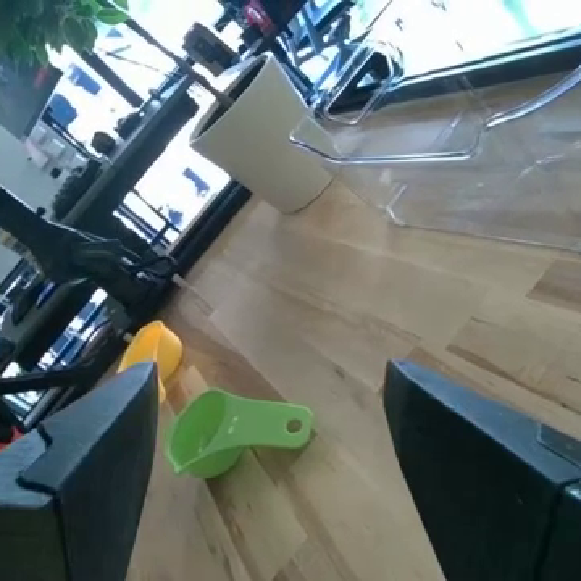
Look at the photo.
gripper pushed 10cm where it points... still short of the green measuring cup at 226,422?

yes

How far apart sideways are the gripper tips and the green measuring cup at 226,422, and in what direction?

left by 1.2cm

